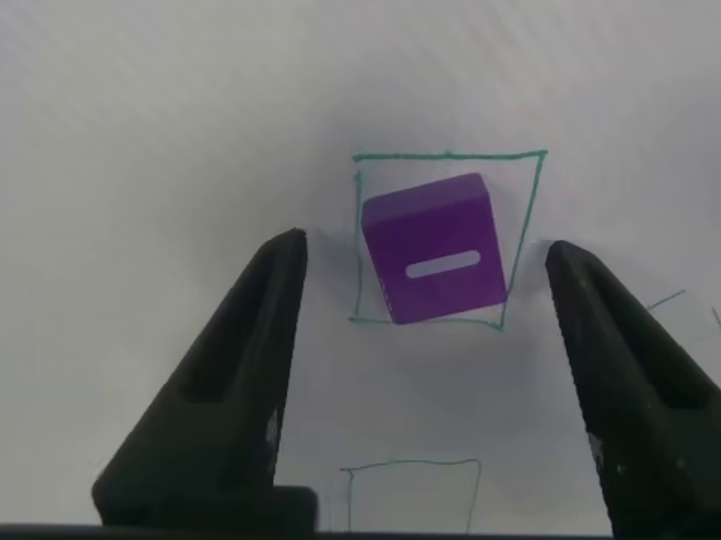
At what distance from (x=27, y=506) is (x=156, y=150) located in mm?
161

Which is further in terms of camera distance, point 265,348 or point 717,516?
point 265,348

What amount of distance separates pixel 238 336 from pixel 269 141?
0.166 ft

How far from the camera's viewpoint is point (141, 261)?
0.137 meters

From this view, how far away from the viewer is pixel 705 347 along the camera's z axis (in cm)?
14.3

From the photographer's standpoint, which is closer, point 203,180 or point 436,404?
point 203,180

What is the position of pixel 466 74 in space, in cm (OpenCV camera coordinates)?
(2.4, -4.4, 10.9)

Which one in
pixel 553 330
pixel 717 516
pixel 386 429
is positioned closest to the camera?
pixel 717 516

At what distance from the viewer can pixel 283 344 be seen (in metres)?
0.098

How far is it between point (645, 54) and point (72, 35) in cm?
12.6

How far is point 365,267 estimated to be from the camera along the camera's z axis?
13.5cm

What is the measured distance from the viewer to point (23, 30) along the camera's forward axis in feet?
0.357

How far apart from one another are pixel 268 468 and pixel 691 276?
0.406ft

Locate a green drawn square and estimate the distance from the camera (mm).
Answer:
[514,182], 121 mm

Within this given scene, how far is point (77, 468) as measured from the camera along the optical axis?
18.1 centimetres

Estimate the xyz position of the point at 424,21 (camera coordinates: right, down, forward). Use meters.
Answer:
(0.014, -0.053, 0.104)

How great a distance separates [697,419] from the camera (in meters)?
0.074

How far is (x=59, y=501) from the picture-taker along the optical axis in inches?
7.53
